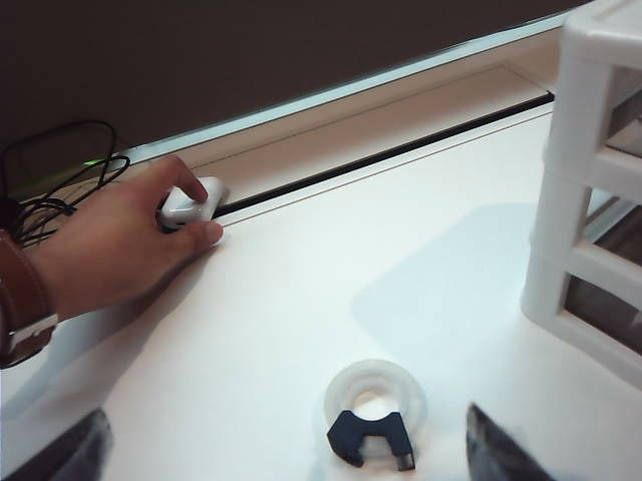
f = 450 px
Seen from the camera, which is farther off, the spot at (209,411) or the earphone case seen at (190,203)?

earphone case seen at (190,203)

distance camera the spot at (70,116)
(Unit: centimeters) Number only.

41.1

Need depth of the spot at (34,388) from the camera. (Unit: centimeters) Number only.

28.0

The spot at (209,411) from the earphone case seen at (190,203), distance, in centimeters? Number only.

17.1

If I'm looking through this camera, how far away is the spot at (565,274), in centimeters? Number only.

21.9

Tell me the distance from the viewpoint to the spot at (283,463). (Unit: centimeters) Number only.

22.3

